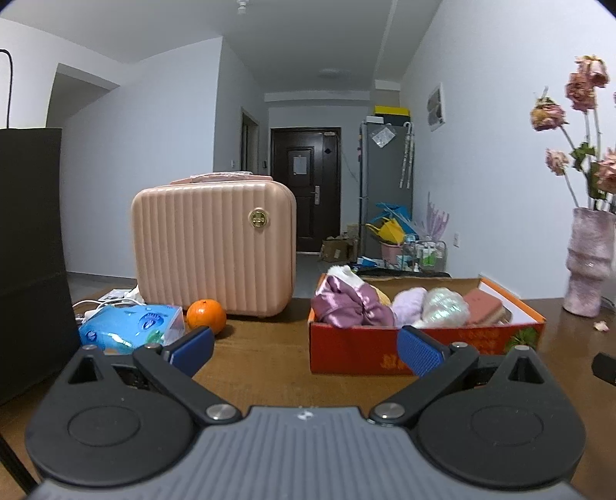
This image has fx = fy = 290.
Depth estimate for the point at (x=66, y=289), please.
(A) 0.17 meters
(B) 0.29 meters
B
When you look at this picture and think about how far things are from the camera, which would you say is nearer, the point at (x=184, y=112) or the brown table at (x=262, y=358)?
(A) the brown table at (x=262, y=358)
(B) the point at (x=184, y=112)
A
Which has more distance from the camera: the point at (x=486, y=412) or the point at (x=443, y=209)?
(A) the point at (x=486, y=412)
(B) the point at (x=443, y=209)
B
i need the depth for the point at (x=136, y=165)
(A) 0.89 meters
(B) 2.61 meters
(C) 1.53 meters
B
